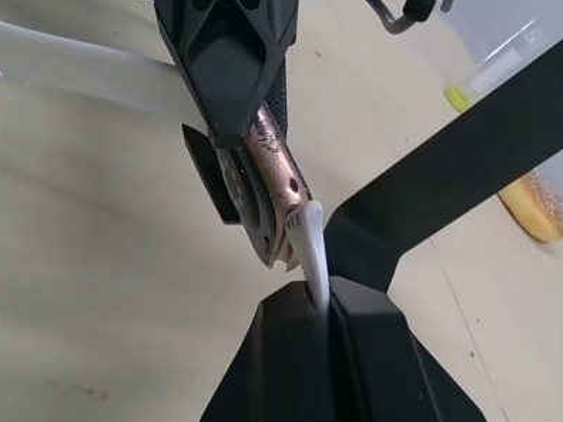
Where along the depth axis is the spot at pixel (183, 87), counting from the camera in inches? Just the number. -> 4.3
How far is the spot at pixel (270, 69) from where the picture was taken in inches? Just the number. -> 4.1
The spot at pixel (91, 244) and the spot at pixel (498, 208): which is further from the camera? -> spot at pixel (498, 208)
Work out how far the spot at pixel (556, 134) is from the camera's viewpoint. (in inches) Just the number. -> 10.0
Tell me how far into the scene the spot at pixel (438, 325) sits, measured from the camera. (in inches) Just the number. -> 13.5
